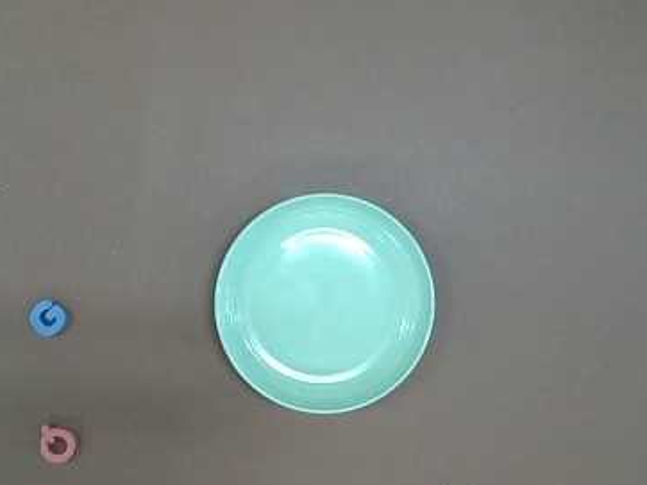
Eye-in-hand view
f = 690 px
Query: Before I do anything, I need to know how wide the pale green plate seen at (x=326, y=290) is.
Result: roughly 196 mm
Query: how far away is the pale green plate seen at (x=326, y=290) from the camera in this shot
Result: Its depth is about 641 mm.
